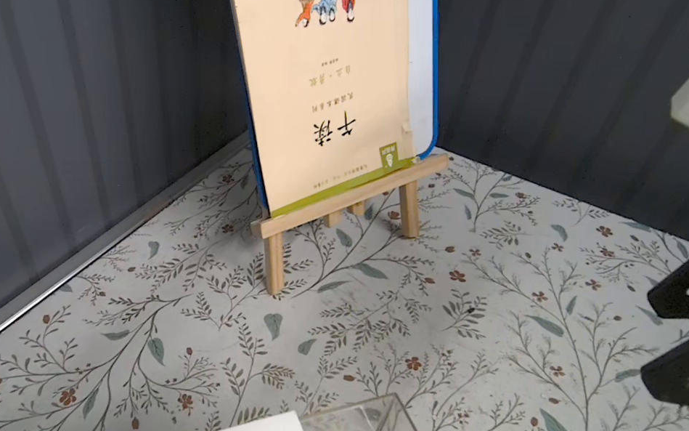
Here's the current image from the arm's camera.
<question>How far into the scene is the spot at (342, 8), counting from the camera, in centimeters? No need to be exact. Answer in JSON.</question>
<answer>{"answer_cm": 45}</answer>
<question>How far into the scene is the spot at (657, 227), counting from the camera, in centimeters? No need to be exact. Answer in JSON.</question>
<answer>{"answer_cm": 74}</answer>
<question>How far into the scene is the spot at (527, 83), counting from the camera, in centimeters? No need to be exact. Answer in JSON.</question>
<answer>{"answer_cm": 73}</answer>
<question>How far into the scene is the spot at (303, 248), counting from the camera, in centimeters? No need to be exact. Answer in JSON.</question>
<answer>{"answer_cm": 56}</answer>
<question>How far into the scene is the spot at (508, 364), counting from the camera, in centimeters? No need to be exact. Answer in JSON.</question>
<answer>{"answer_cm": 49}</answer>
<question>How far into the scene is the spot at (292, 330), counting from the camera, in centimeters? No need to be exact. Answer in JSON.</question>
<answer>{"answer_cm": 47}</answer>
